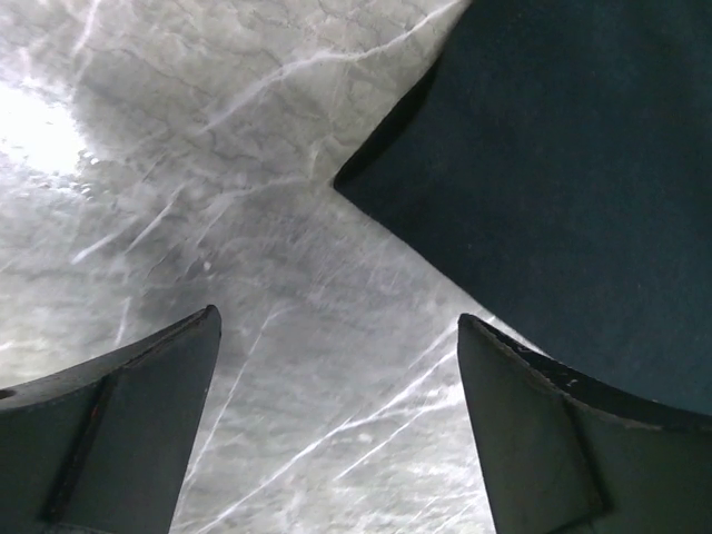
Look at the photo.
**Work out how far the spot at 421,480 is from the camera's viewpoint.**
Approximately 245 mm.

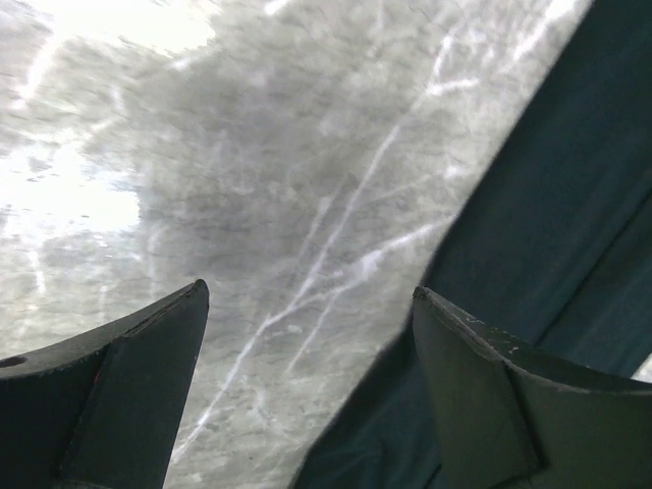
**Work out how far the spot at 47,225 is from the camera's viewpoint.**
Approximately 169 mm.

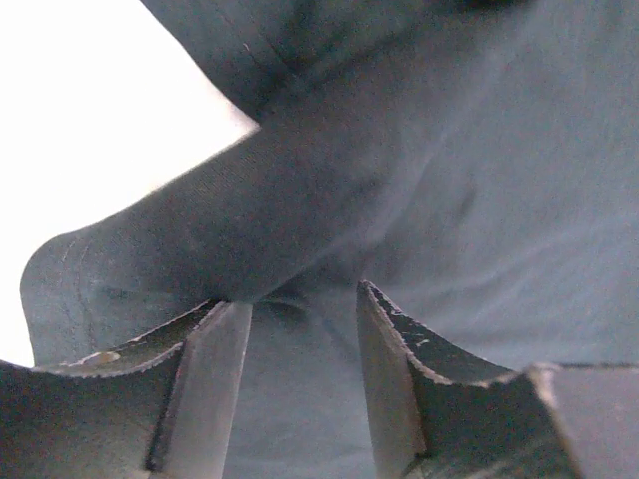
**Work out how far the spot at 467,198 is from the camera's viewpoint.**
Approximately 176 mm.

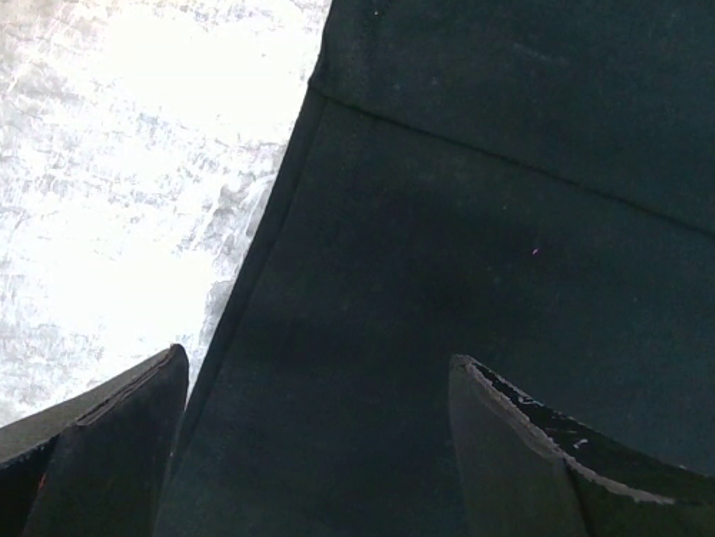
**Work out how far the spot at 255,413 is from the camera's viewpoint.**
Approximately 220 mm.

